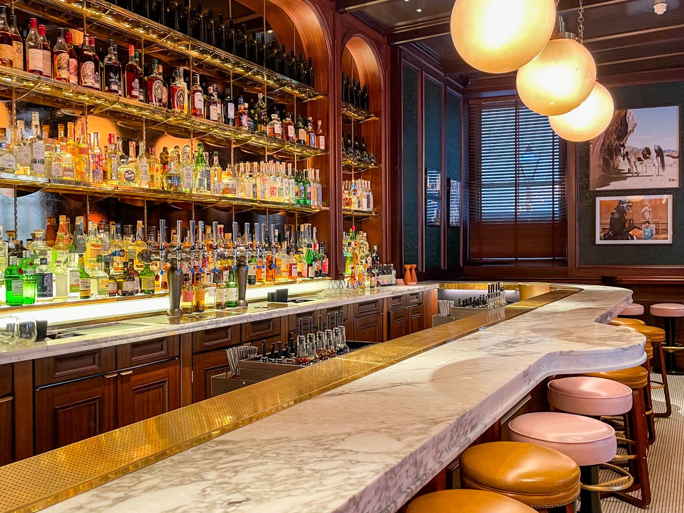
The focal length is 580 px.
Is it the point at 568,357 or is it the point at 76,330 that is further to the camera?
the point at 76,330

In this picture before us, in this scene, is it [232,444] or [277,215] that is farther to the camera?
[277,215]

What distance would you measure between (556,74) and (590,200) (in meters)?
5.03

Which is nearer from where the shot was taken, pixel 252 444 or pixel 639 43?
pixel 252 444

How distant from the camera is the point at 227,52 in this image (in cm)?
400

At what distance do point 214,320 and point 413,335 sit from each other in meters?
1.25

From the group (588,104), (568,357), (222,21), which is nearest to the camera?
(568,357)

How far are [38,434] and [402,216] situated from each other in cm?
434

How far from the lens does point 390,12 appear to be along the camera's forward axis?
18.3 feet

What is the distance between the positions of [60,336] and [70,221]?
980mm

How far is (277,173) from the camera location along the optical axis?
4707mm

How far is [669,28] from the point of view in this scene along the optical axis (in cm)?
584

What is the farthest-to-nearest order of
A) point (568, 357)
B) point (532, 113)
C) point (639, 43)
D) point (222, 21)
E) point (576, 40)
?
point (532, 113)
point (639, 43)
point (222, 21)
point (576, 40)
point (568, 357)

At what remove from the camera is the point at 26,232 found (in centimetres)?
312

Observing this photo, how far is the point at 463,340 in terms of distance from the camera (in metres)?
2.24

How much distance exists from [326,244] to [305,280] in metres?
0.46

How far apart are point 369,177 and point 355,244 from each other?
74 cm

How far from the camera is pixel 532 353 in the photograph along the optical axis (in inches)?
76.9

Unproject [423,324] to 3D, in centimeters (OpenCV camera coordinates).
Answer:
(81, 68, 583)

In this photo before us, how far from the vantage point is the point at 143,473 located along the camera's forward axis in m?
0.94

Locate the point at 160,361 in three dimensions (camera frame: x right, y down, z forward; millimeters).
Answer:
(-916, 527, 2880)

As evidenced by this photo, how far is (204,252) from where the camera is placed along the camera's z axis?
157 inches

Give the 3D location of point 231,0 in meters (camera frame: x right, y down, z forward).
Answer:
(-0.87, -2.03, 4.53)
